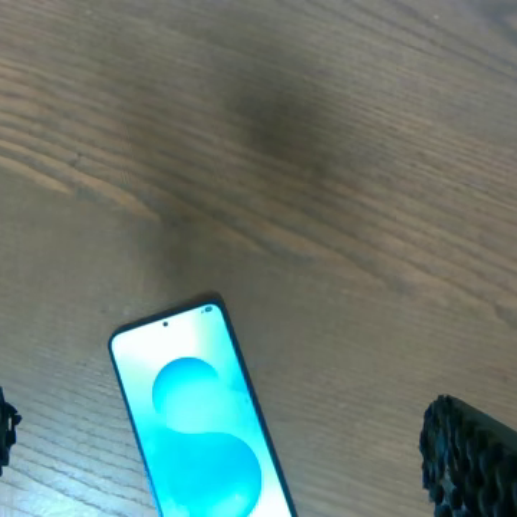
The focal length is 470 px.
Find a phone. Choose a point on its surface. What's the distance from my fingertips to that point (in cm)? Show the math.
Where the fingertips would meet: pixel (211, 424), depth ≈ 9.5 cm
Phone: pixel (210, 461), depth ≈ 27.8 cm
Forward = object depth − fingertip depth = 27.8 − 9.5 = 18.3 cm
Right of the fingertips ≈ -0.2 cm
Down from the fingertips ≈ 8.7 cm
Straight-line distance = √(forward² + right² + down²) = √(18.3² + (-0.2)² + 8.7²) = 20.3 cm
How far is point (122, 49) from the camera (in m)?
0.336
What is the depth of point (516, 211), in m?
0.341
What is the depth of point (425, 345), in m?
0.314
